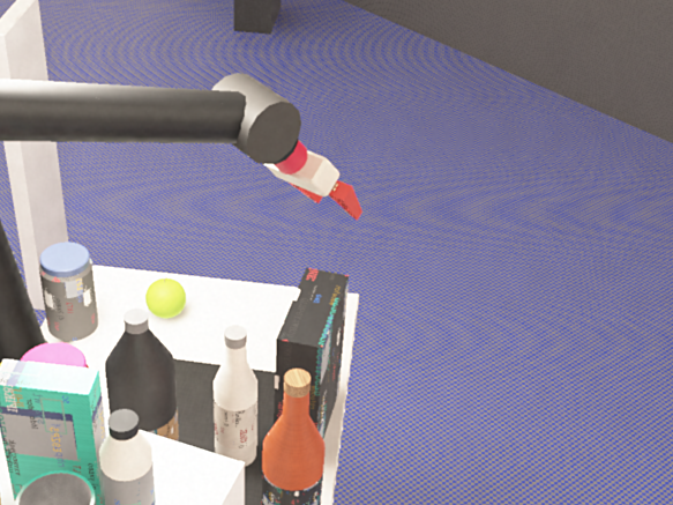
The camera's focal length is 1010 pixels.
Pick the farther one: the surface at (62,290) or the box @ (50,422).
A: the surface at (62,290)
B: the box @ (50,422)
A

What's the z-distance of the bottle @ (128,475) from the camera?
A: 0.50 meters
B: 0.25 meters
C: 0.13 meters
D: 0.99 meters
D

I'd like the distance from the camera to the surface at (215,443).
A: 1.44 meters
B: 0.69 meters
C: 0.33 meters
A

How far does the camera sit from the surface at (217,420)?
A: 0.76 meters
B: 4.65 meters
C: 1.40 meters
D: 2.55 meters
C

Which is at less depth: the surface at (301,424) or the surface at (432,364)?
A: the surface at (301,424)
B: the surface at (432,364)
A

